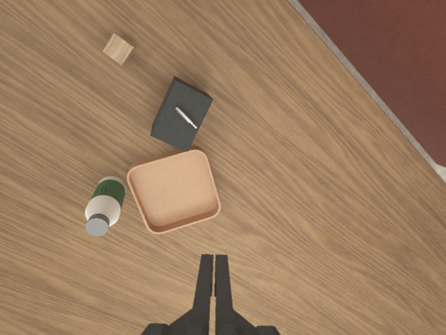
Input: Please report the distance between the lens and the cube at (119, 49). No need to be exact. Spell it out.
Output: Four hundred seventeen millimetres.
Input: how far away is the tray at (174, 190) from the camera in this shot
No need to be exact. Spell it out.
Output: Five hundred forty-six millimetres.
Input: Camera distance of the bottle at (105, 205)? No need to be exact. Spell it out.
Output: Four hundred thirty-one millimetres.
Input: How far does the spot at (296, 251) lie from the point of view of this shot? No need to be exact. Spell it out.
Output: Six hundred fifty-nine millimetres.
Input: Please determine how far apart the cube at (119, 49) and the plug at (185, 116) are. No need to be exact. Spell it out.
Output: One hundred thirty-seven millimetres.
